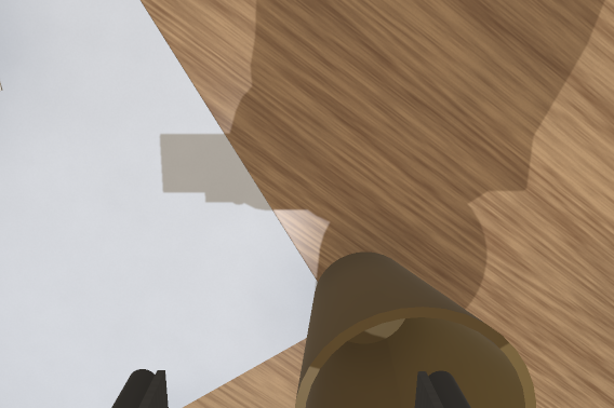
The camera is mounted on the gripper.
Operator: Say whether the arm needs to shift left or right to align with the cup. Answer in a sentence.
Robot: Relative to the gripper, the cup is on the right.
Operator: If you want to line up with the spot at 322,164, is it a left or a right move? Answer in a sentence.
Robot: To grasp the spot at 322,164, the jaws have to slide right.
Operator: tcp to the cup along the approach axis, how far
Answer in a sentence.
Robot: To be level with the cup, the gripper must still advance 8.9 centimetres.
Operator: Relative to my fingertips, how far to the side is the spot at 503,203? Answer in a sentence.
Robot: Compared with the fingertips, the spot at 503,203 sits off to the side by 9.7 centimetres right.
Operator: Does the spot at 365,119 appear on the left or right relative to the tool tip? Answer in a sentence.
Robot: Relative to the gripper, the spot at 365,119 is on the right.
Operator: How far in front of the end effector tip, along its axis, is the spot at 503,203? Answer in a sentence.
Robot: The forward distance from the fingertips along the gripper's pointing direction to the spot at 503,203 is 12.9 centimetres.
